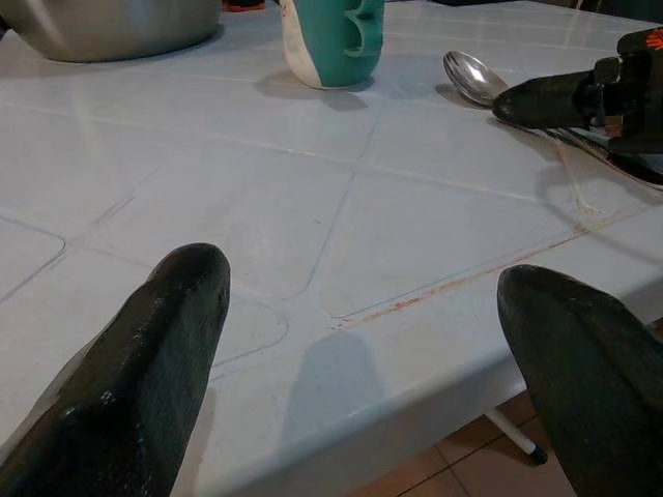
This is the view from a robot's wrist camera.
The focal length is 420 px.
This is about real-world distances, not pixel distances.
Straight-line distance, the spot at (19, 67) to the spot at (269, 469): 49.5 cm.
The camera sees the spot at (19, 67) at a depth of 41.9 cm.
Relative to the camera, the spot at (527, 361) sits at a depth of 8.7 cm.
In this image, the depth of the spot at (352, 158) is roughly 23.9 cm.
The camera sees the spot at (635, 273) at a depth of 16.4 cm.
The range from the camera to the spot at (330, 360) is 13.5 cm.
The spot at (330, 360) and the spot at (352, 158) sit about 13.7 cm from each other.
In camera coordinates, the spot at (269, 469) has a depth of 11.0 cm.
